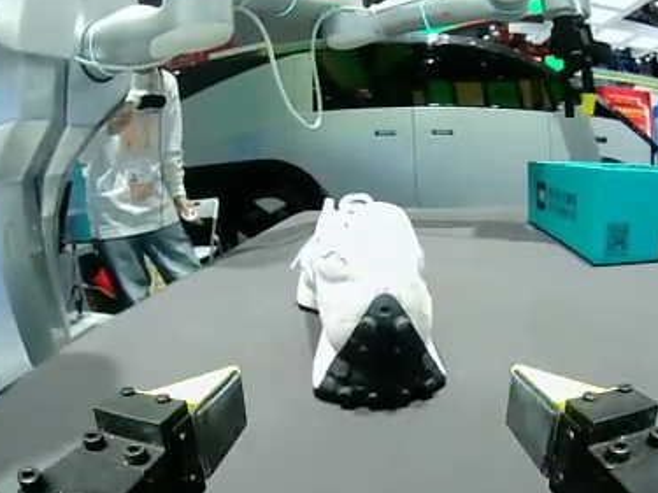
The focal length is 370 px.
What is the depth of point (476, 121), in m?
2.544
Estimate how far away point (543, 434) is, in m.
0.084
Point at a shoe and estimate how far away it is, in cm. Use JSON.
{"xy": [358, 267], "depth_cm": 22.1}
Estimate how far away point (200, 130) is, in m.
2.833
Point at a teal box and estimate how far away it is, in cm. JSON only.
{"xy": [611, 213], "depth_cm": 44.6}
